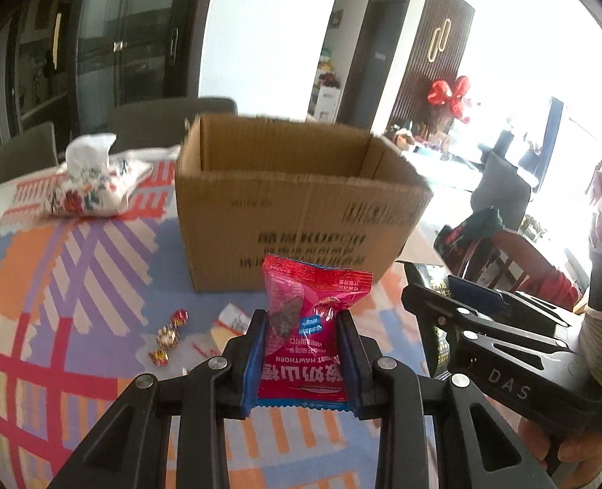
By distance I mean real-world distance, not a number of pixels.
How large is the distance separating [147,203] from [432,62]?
261.2 centimetres

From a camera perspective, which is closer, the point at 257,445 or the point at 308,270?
the point at 308,270

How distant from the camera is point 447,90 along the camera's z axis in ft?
5.830

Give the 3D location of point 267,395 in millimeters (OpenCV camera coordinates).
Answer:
(-13, 60, 86)

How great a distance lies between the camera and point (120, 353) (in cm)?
18.1

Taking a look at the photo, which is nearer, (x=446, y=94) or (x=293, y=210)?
(x=293, y=210)

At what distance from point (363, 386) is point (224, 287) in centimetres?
21.1

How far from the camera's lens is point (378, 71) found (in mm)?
2276

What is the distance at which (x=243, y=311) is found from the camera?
0.250m

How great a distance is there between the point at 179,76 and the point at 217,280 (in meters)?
1.293

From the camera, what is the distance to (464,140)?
7.905ft

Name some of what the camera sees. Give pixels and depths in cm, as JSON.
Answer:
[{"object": "open corrugated cardboard box", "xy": [288, 204], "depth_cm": 18.9}]

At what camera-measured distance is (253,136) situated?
0.278 m

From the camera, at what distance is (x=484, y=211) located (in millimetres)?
457

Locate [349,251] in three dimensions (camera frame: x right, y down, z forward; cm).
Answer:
(4.9, 0.7, 24.6)

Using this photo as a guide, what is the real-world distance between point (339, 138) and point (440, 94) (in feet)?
7.863

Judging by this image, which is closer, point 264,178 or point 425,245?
point 264,178

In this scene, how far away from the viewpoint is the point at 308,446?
161 millimetres
